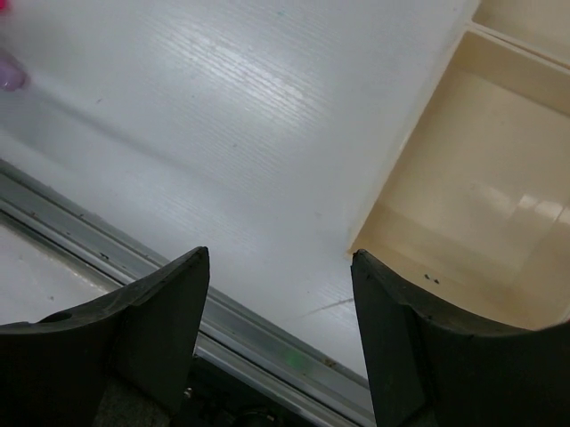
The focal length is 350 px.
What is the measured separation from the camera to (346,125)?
30.0 cm

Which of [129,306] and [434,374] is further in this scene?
[129,306]

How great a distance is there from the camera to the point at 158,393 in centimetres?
9.5

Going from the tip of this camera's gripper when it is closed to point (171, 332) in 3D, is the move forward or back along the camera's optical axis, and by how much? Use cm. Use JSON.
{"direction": "back", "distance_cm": 4.5}

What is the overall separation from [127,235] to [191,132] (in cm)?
12.8

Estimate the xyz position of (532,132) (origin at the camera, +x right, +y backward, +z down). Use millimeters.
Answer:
(189, -273, -62)

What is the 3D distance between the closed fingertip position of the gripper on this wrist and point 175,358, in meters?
0.06

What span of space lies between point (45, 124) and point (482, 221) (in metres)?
0.43

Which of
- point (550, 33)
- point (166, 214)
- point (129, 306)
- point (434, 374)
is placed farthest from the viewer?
point (166, 214)

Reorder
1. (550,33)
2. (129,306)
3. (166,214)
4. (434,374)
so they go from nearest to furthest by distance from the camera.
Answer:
1. (434,374)
2. (129,306)
3. (550,33)
4. (166,214)

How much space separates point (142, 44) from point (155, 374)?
0.32 metres

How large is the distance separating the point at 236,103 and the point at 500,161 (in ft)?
0.75

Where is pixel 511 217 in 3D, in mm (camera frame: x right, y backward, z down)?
(181, -286, 5)

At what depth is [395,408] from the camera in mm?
85

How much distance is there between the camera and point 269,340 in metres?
0.35

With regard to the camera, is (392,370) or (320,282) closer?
(392,370)

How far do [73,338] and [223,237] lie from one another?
0.28 meters

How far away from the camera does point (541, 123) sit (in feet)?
0.89

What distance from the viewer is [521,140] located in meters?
0.28

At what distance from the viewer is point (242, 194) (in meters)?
0.33

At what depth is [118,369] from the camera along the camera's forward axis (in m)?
0.07

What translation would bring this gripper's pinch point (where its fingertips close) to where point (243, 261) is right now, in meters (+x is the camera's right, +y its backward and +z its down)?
(-0.042, -0.191, 0.030)

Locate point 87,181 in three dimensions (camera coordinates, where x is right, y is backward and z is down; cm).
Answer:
(-21.1, -35.6, -3.1)

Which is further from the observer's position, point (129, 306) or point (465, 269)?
point (465, 269)

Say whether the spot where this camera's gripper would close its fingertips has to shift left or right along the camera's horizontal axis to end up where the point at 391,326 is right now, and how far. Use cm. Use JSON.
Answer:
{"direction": "right", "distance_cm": 3.1}

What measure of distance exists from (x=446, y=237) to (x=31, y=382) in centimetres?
29.9

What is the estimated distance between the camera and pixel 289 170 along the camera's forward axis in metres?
0.32
